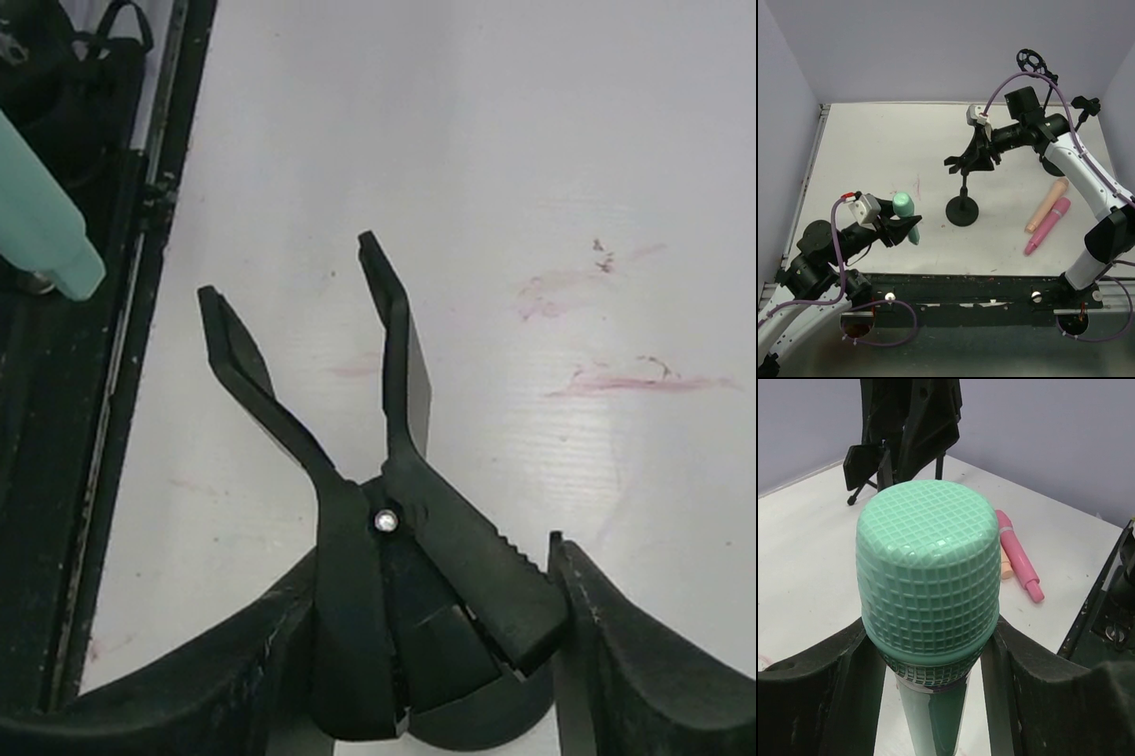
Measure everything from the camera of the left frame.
Question: From where this photo was taken, how far away is the clip at (391,549)?
Answer: 127 millimeters.

Question: Could you tell me how far to the left or right the clip at (391,549) is from the fingers?
Answer: 9 millimeters left.

